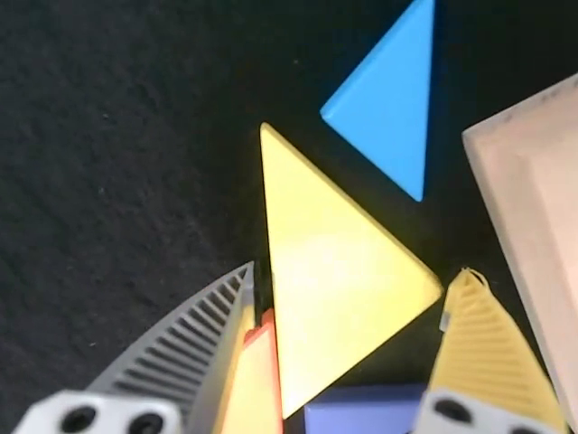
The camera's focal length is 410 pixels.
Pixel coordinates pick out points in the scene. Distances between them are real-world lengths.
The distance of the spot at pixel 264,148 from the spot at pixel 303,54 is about 2 cm.
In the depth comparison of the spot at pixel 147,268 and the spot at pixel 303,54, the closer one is the spot at pixel 303,54.
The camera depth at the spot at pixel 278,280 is 11 cm.
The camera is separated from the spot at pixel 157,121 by 10 cm.
